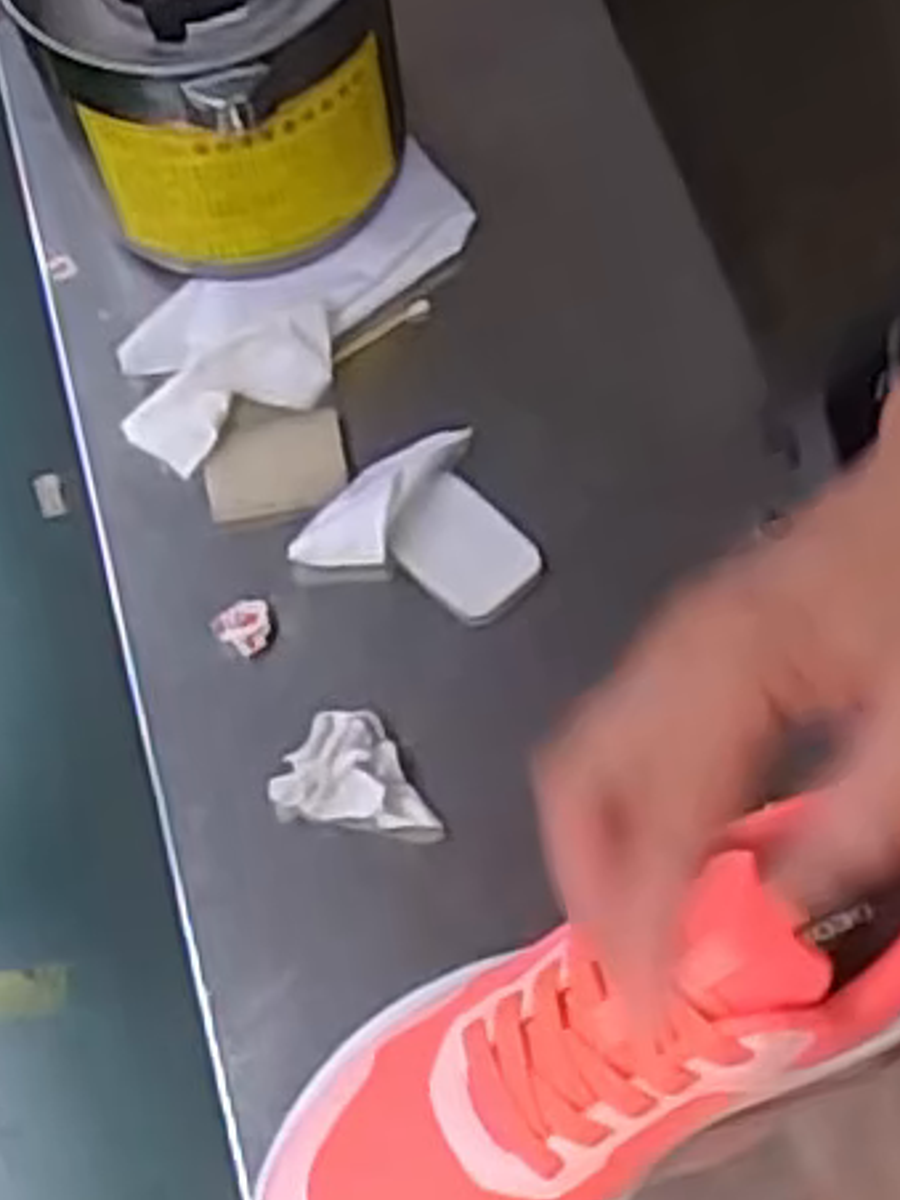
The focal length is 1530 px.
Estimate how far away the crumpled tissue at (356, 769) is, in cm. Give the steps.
Endpoints: (270, 804), (429, 804)
Physical size ≈ 5.6 cm
Size in the image = 429 − 270 = 159 px
Distance = focal length × physical size ÷ size in the image = 1530 × 5.6 ÷ 159 = 53.9 cm
